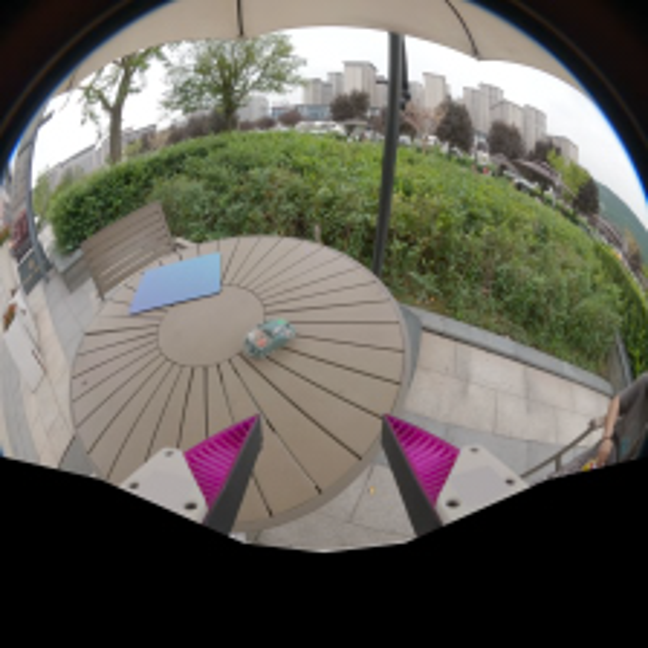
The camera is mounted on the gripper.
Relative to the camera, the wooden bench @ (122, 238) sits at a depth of 84.8 centimetres.
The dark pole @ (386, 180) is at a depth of 84.7 centimetres.
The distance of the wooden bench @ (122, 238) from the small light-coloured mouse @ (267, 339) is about 103.8 centimetres.
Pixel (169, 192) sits 214.1 centimetres from the camera.
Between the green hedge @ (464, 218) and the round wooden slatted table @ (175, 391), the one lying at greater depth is the green hedge.
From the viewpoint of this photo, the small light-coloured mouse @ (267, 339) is 43.4 centimetres away.
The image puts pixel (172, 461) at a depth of 8.4 centimetres.
